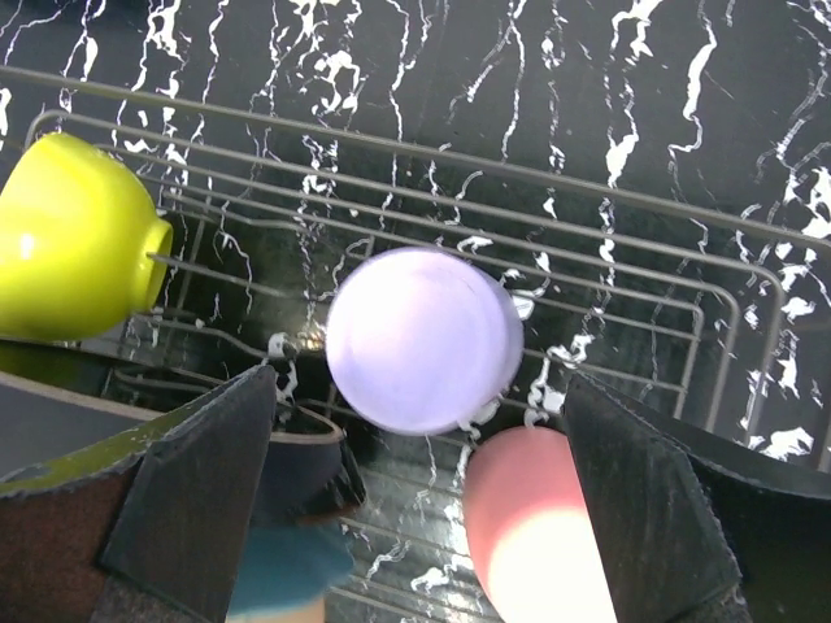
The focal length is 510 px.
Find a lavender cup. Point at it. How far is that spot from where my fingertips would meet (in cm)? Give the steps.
Where the fingertips would meet: pixel (414, 383), depth ~ 14.9 cm
Lavender cup: pixel (422, 340), depth ~ 16.6 cm
Forward = object depth - fingertip depth = 16.6 - 14.9 = 1.7 cm
Right of the fingertips ~ 0.2 cm
Down from the fingertips ~ -1.2 cm
Distance = sqrt(forward**2 + right**2 + down**2) = sqrt(1.7**2 + 0.2**2 + (-1.2)**2) = 2.1 cm
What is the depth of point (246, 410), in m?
0.128
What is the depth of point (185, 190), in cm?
34.2
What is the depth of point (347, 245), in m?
0.327
